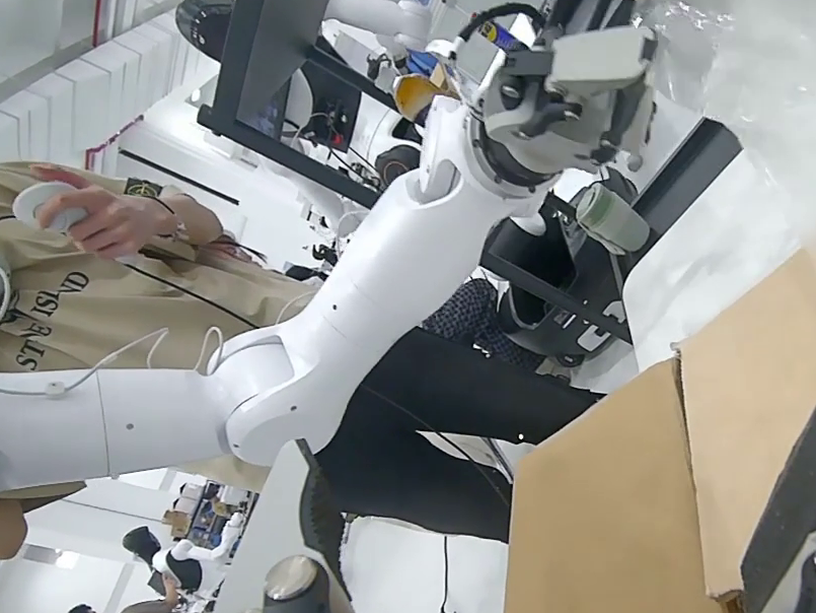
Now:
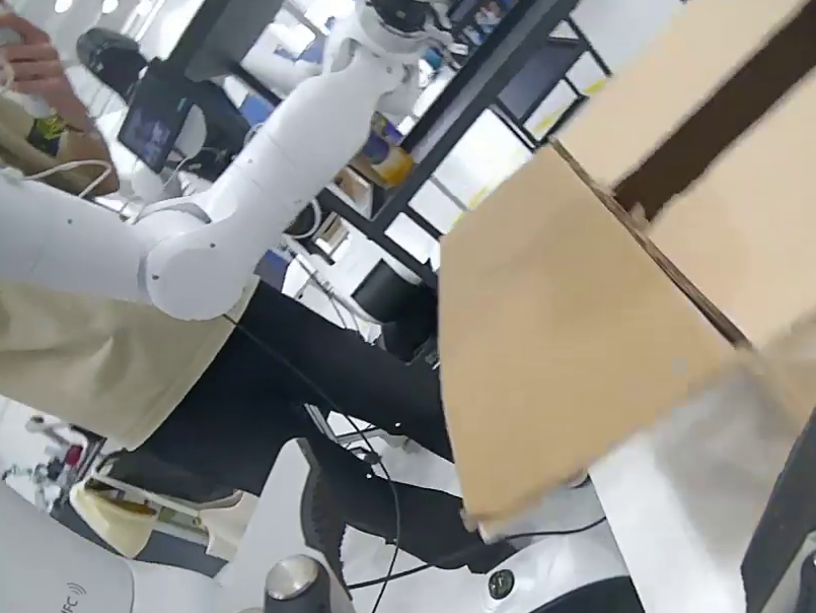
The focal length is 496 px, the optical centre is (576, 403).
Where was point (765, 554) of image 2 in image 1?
on the gripper
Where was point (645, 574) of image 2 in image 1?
out of view
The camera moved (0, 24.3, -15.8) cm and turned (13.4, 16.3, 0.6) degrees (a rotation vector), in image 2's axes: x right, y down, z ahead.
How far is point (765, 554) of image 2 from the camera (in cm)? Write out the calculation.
Match in image 1: it moves with the camera, so can't triangulate
Depth by eye ≈ 9.3 cm
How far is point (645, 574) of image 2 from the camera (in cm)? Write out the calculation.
Match in image 1: out of view, so can't triangulate
Depth by eye ≈ 34.5 cm
